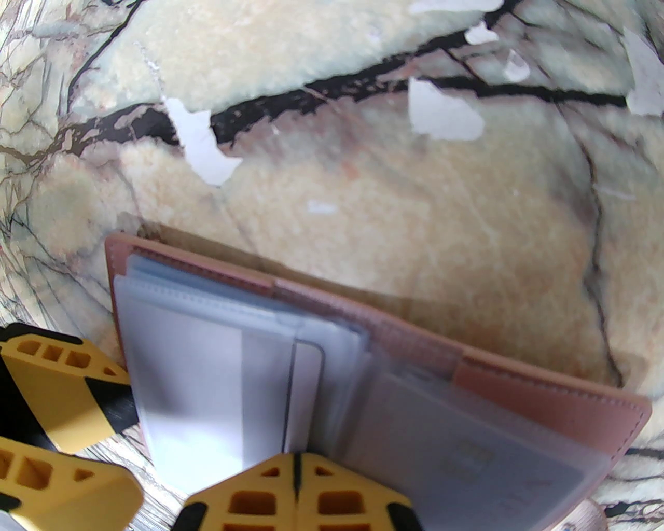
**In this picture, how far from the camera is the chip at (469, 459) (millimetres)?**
59

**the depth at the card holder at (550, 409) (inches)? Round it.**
2

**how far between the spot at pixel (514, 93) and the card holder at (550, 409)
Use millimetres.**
64

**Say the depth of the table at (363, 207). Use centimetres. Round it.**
7

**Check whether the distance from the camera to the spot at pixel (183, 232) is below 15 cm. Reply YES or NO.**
YES

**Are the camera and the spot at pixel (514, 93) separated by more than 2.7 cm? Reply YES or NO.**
YES

